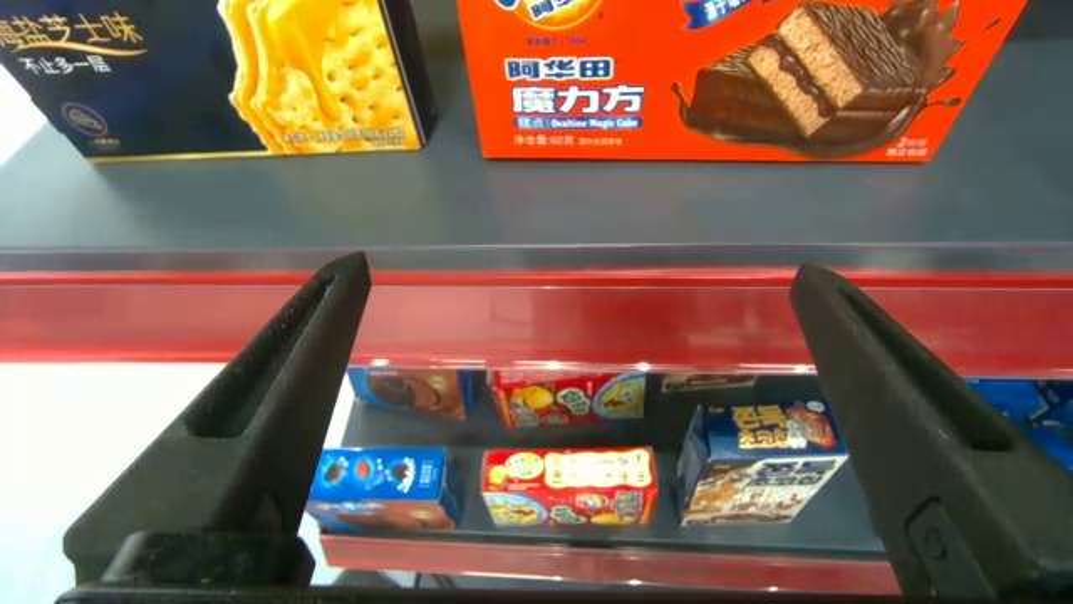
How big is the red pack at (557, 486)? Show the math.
True size ≈ 14.8 cm
Opposite edges: (482, 486), (656, 486)
Size in the image = 656 − 482 = 174 px
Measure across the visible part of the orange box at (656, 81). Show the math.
True size ≈ 18.3 cm
Opposite edges: (471, 81), (976, 81)
Size in the image = 976 − 471 = 505 px
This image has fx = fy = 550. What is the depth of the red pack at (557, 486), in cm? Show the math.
Distance = focal length × true size ÷ size in the image = 550 × 14.8 ÷ 174 = 46.8 cm
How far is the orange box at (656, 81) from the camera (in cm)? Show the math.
Distance = focal length × true size ÷ size in the image = 550 × 18.3 ÷ 505 = 19.9 cm
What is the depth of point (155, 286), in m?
0.207
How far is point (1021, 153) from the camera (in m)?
0.225
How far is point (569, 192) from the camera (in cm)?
22.1
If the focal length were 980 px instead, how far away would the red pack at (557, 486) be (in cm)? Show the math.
Distance = focal length × true size ÷ size in the image = 980 × 14.8 ÷ 174 = 83.4 cm
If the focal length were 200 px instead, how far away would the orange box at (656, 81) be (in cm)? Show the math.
Distance = focal length × true size ÷ size in the image = 200 × 18.3 ÷ 505 = 7.2 cm
